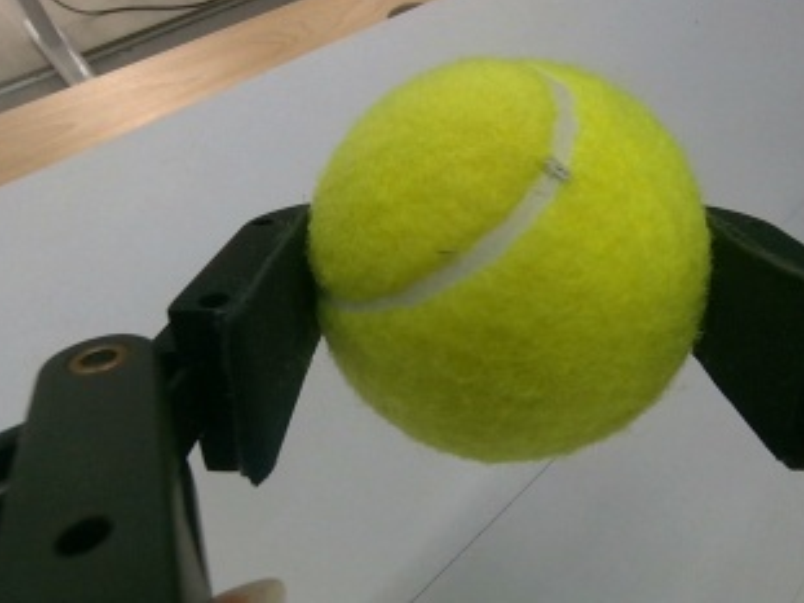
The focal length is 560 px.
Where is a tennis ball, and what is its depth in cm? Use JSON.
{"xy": [507, 234], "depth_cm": 7.7}
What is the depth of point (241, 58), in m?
0.412
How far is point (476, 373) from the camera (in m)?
0.082
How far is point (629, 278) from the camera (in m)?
0.080
